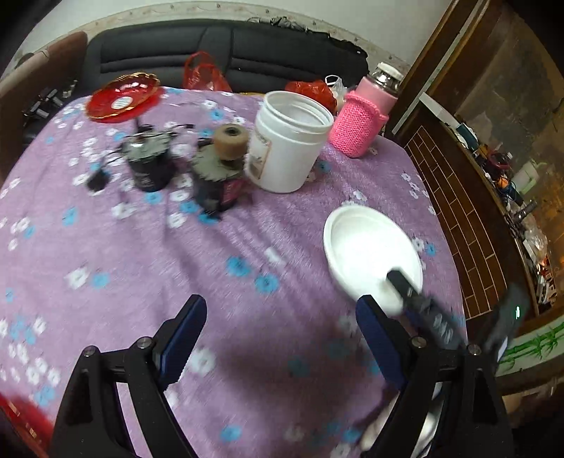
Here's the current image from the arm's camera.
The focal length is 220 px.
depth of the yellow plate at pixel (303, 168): Not found.
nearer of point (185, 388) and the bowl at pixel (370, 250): Point (185, 388).
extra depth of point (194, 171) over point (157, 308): 1 inch.
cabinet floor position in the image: Not in this picture.
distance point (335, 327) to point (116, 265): 9 inches.
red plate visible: YES.
